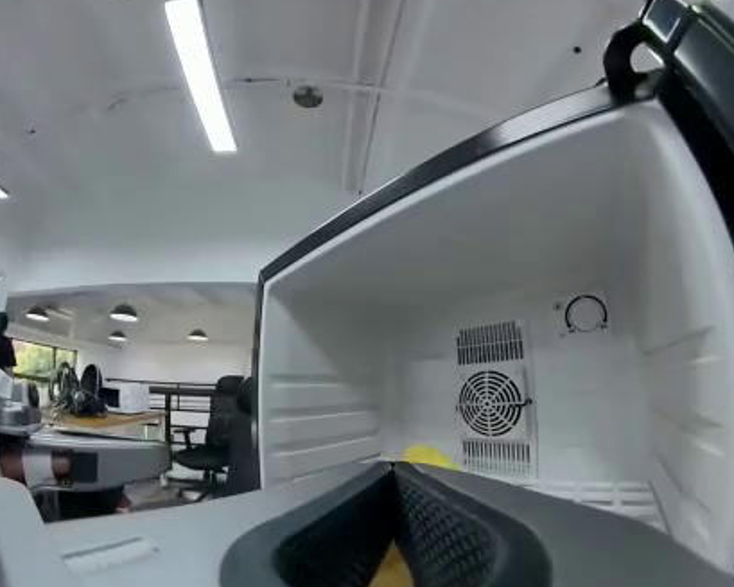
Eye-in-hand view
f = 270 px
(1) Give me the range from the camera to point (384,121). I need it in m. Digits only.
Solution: 2.37
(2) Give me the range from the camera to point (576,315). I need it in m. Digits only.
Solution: 0.25
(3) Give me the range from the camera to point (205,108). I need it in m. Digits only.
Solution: 1.60
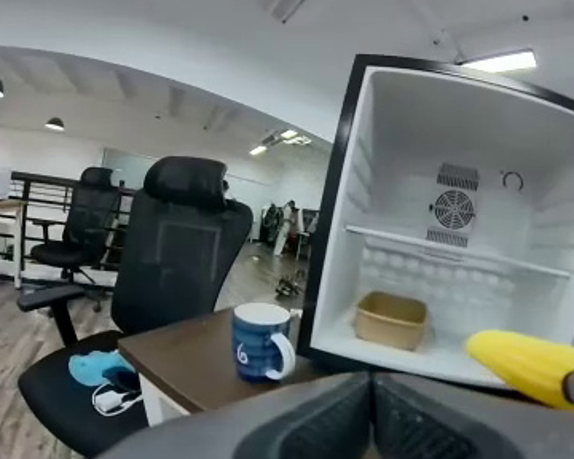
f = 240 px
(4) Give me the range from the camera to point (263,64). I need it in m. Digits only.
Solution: 2.77
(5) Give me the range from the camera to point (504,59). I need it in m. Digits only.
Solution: 1.34
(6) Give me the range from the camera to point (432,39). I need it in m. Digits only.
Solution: 2.01
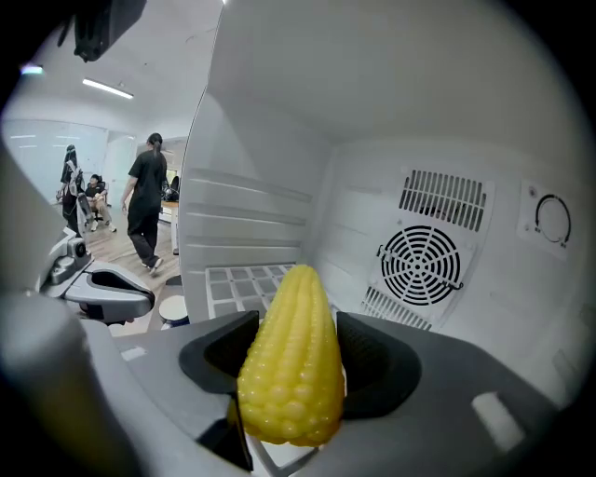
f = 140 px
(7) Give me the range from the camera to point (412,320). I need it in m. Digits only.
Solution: 0.12
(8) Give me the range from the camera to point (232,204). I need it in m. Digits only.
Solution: 0.17
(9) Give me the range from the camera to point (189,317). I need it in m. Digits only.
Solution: 0.18
